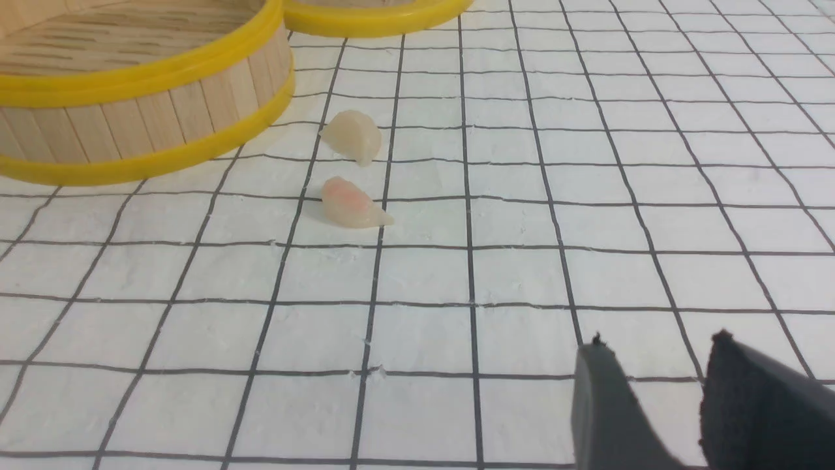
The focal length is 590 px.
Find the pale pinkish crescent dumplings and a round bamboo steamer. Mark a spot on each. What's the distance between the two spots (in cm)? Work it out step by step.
Pale pinkish crescent dumplings: at (351, 207), depth ~ 31.4 cm
Round bamboo steamer: at (164, 123), depth ~ 34.0 cm
Gap across the image ~ 12.1 cm
Depth gap = 34.0 - 31.4 = 2.6 cm
Total distance = sqrt(gap across the image**2 + depth gap**2) = sqrt(12.1**2 + 2.6**2) = 12.4 cm
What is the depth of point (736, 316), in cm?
27.5
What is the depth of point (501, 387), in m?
0.25
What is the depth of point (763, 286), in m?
0.29
